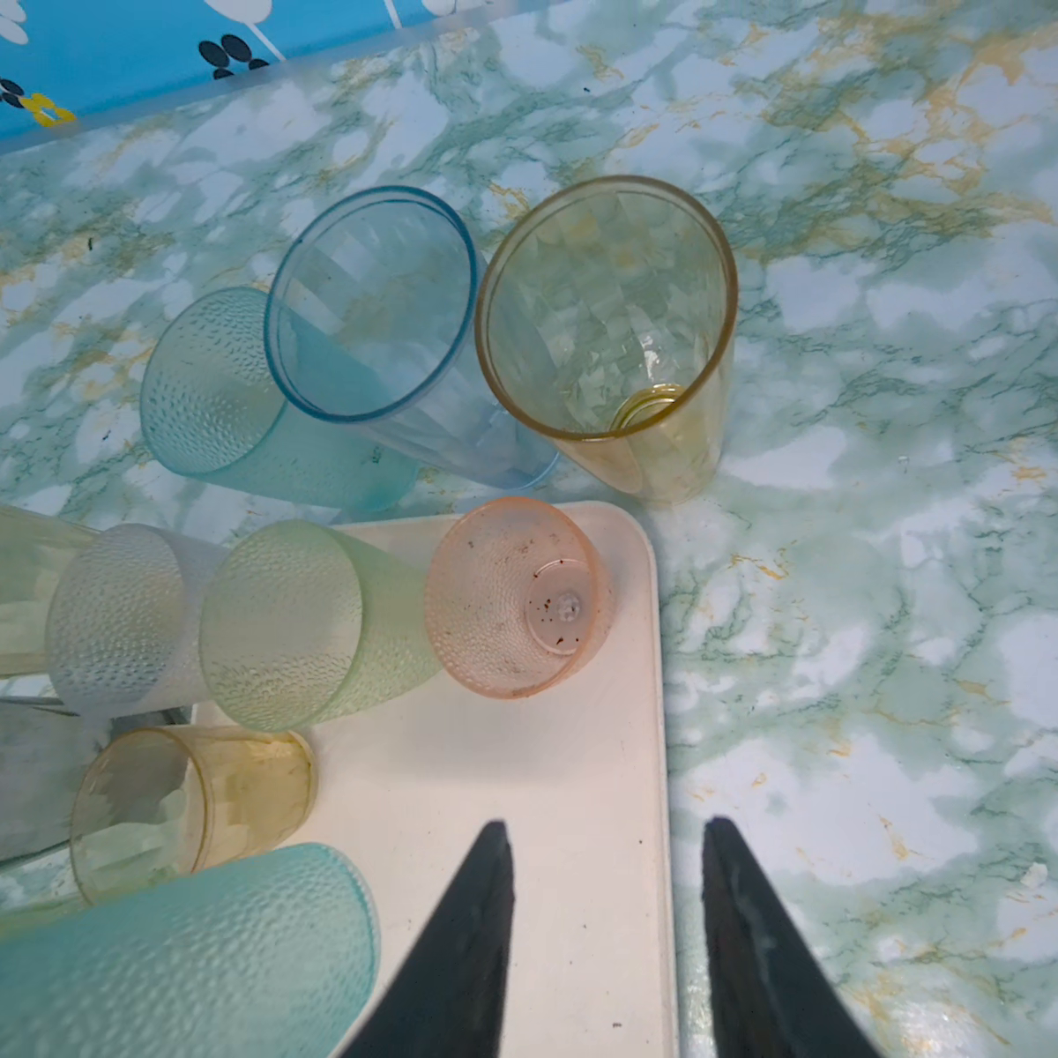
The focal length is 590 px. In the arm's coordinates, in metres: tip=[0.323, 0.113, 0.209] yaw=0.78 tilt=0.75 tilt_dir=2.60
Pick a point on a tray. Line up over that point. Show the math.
Tray: pixel (443, 762)
Going straight down, the gripper lands at: (693, 734)
Gap right in the image: about -0.130 m
Gap up in the image: about -0.015 m
Image right, in the arm's axes = (cos(yaw), sin(yaw)) = (cos(0.78), sin(0.78)) = (0.711, 0.703)
Image up, in the arm's axes = (-sin(yaw), cos(yaw)) = (-0.703, 0.711)
Move = gap right * image right + gap up * image up = -0.130 * (0.711, 0.703) + (-0.015) * (-0.703, 0.711) = (-0.082, -0.102) m
New position = tip + move = (0.323, 0.113) + (-0.082, -0.102) = (0.241, 0.011) m
Length of the move = sqrt((-0.082)^2 + (-0.102)^2) = 0.131 m
Lined up to begin with (within 0.02 m)? 0.131 >= 0.02, so no
